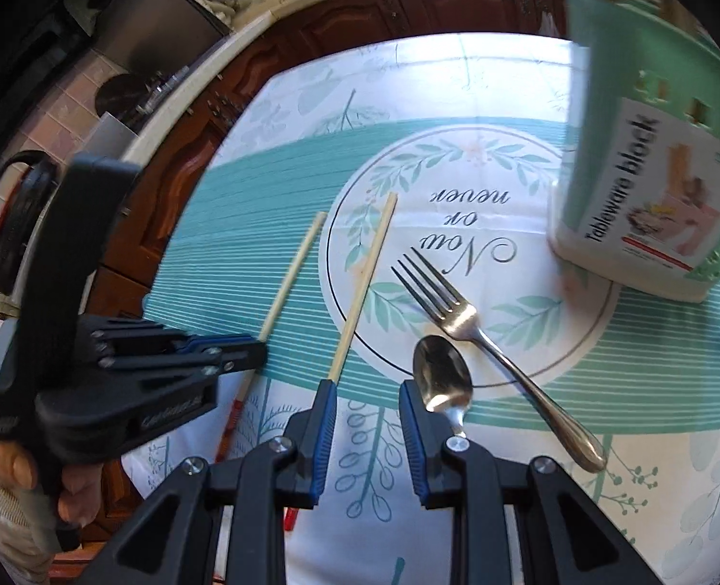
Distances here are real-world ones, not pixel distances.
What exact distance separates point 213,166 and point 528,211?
366 millimetres

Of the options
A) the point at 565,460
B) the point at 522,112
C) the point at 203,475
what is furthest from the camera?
the point at 522,112

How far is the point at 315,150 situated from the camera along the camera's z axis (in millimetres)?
251

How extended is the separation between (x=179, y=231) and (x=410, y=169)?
27.8cm

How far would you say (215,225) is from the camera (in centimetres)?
27.0

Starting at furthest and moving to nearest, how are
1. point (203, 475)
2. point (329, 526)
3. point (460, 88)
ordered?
point (460, 88) > point (329, 526) > point (203, 475)

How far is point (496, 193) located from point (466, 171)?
2.9 cm

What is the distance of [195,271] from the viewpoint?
10.10 inches

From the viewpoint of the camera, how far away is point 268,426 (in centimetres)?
16.7

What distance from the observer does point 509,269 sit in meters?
0.146

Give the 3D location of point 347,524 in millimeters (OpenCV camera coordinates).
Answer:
(-8, 129, 126)

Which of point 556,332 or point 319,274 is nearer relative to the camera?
point 556,332

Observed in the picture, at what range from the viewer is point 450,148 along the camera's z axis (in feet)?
0.630

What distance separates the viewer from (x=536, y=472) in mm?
58

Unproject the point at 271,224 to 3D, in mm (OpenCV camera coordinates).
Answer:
(-73, -57, 233)

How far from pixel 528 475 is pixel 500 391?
0.225 ft

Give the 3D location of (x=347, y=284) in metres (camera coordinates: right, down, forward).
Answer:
(-0.008, -0.005, 0.182)

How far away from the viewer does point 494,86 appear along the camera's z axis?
20.4 centimetres

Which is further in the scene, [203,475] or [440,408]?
[440,408]

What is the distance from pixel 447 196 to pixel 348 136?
4.78 inches

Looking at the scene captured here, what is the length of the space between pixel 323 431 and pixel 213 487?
40 mm

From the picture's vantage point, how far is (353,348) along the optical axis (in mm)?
165
